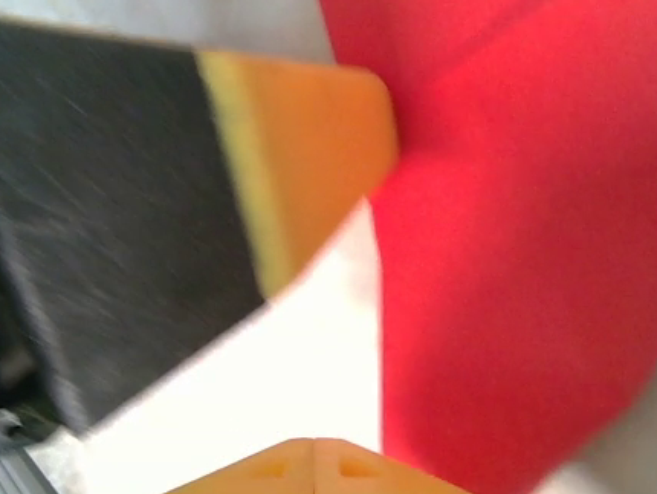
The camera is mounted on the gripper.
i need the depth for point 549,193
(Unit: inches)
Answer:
Roughly 3 inches.
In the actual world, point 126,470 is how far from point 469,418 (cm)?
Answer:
Roughly 18 centimeters.
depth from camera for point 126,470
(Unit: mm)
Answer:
Estimated at 242 millimeters.
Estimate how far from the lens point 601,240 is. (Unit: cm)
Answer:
Point 601,240 sits about 8 centimeters away.
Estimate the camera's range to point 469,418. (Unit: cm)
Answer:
The camera is 10 centimeters from point 469,418.
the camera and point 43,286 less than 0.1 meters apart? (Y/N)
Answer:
Y
